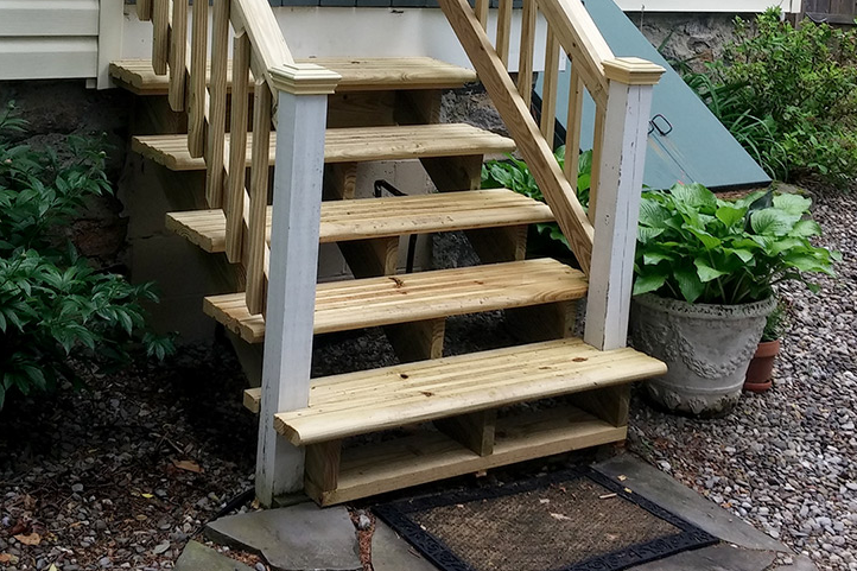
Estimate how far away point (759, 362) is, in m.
4.25
